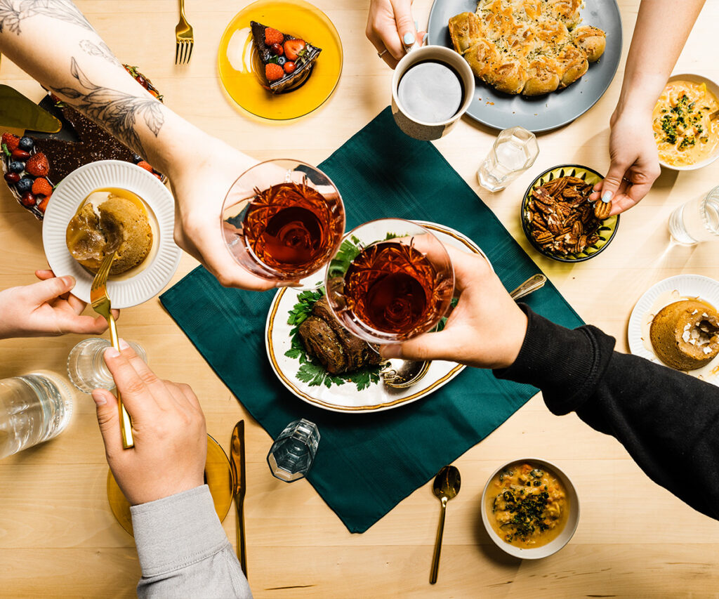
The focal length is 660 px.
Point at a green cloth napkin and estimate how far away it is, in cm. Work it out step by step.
Position in the image: (405, 430)
Opposite edges: (333, 508), (416, 143)
Size in pixels = sqrt((416 - 333)^2 + (508 - 143)^2) = 374 px
Real size: about 51.4 cm
Depth = focal length * real size / size in pixels = 660 * 51.4 / 374 = 90.7 cm
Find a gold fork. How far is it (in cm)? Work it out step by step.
Position in the image: (107, 312)
Opposite edges: (106, 256), (127, 449)
Size in pixels = sqrt((127 - 106)^2 + (449 - 256)^2) = 194 px
Real size: about 23.7 cm
Depth = focal length * real size / size in pixels = 660 * 23.7 / 194 = 80.6 cm
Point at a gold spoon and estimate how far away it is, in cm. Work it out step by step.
Position in the image: (418, 369)
Opposite edges: (385, 383), (545, 277)
Size in pixels = sqrt((545 - 385)^2 + (383 - 277)^2) = 192 px
Real size: about 25.1 cm
Depth = focal length * real size / size in pixels = 660 * 25.1 / 192 = 86.3 cm
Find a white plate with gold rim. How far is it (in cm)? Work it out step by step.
Position in the image: (349, 391)
Opposite edges: (281, 383), (491, 266)
Size in pixels = sqrt((491 - 281)^2 + (383 - 266)^2) = 240 px
Real size: about 31.6 cm
Depth = focal length * real size / size in pixels = 660 * 31.6 / 240 = 86.9 cm
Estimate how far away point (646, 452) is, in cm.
75.4
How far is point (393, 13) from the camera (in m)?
0.848
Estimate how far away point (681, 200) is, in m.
0.913
